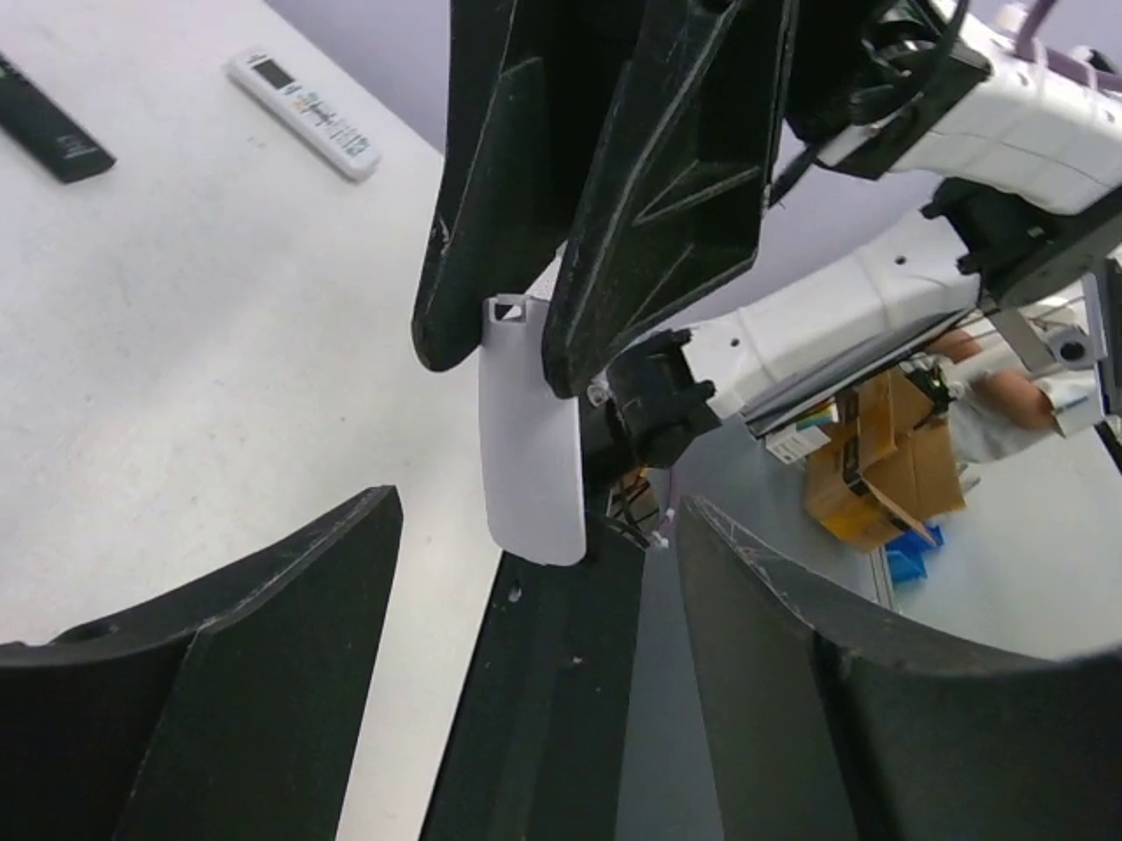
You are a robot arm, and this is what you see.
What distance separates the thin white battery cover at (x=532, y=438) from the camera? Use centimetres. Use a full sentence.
The thin white battery cover at (x=532, y=438) sits 14.7 centimetres from the camera.

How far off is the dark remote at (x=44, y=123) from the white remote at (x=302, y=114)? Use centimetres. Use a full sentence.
A string stretched from the white remote at (x=302, y=114) to the dark remote at (x=44, y=123) would measure 19.7 centimetres.

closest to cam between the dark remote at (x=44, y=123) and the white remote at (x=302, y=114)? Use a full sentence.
Between the dark remote at (x=44, y=123) and the white remote at (x=302, y=114), the one closer to the camera is the dark remote.

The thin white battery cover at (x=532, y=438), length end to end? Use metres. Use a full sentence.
Measured along its longest side, the thin white battery cover at (x=532, y=438) is about 0.061 metres.

